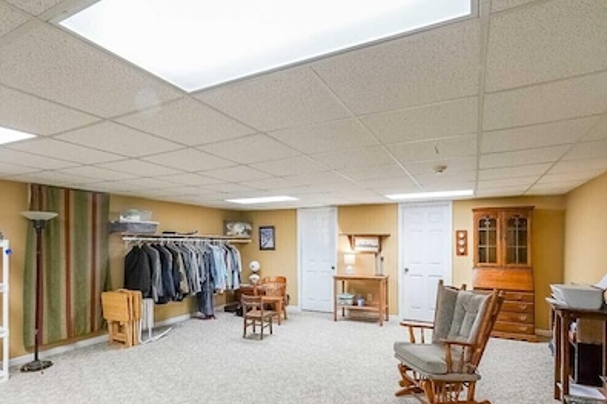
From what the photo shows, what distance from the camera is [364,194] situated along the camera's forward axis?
5.59 meters

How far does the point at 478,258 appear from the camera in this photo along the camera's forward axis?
5751 millimetres

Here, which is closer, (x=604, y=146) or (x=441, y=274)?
(x=604, y=146)

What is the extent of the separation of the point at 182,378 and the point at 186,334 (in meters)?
1.99

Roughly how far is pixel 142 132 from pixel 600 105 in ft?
8.95

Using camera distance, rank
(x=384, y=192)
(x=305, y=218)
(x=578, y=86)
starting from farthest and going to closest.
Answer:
(x=305, y=218) → (x=384, y=192) → (x=578, y=86)

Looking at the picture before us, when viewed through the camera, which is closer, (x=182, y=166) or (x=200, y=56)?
(x=200, y=56)

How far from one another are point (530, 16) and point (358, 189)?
151 inches

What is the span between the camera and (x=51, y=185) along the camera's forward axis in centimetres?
453

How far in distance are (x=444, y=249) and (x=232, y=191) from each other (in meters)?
3.86

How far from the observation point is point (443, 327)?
11.3ft

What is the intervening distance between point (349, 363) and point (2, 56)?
402 centimetres

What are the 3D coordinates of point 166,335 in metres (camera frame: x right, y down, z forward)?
(-2.17, 2.16, 5.33)

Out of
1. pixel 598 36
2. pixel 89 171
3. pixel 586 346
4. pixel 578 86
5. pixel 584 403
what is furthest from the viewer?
pixel 89 171

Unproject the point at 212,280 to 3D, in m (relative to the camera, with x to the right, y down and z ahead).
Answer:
(-1.70, 1.52, 6.45)

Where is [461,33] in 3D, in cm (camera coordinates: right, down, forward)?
(56, -58, 136)

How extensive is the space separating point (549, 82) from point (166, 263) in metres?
5.23

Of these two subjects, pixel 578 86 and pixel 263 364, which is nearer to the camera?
pixel 578 86

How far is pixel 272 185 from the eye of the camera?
4610mm

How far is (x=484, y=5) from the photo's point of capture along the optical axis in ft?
4.00

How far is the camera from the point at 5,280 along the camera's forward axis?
367cm

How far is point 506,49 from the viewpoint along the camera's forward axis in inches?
58.3

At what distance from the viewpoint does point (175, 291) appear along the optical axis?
5.54 meters
